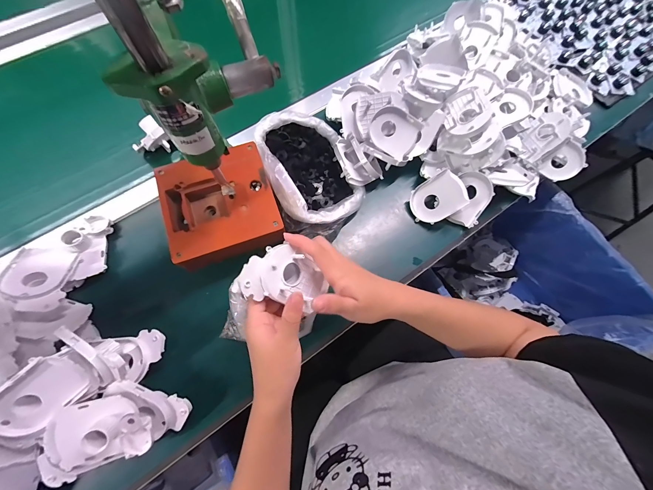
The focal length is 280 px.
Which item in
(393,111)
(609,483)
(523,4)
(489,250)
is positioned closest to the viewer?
(609,483)

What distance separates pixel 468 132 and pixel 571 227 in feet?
1.516

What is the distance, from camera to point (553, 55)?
1.878 feet

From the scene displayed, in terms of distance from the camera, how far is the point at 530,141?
1.565 feet

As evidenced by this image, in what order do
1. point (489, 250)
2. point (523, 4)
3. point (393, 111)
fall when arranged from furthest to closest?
point (489, 250) → point (523, 4) → point (393, 111)

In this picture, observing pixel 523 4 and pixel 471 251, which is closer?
pixel 523 4

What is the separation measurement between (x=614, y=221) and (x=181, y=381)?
59.18 inches

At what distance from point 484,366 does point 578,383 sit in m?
0.075

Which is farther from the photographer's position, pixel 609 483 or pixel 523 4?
pixel 523 4

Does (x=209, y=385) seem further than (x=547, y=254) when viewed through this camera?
No

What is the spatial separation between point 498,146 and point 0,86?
170.5 centimetres

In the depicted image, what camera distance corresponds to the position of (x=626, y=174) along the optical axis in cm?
107.5

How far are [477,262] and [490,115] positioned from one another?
1.624 ft

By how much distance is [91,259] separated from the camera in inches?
16.01

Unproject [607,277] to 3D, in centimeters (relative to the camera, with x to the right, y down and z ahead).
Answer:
(62.8, 7.3, 62.0)

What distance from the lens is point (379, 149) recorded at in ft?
1.469

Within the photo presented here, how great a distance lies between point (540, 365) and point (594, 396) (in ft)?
0.147

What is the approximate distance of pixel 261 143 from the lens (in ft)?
1.420

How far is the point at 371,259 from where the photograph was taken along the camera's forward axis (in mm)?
446

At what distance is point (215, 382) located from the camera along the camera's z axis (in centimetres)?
37.8

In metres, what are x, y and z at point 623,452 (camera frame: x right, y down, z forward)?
(0.193, 0.135, 0.180)

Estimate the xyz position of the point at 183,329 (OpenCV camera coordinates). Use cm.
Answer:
(-20.1, 12.0, 39.1)

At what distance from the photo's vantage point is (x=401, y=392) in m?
0.331
